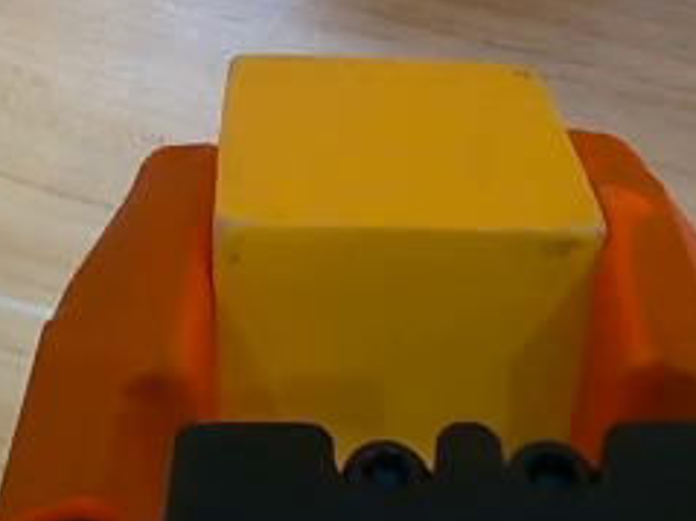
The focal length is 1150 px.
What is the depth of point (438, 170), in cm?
12.2
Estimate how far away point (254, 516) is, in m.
0.07
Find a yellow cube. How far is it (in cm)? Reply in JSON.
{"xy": [406, 205], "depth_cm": 11.7}
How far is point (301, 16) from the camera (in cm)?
21.7
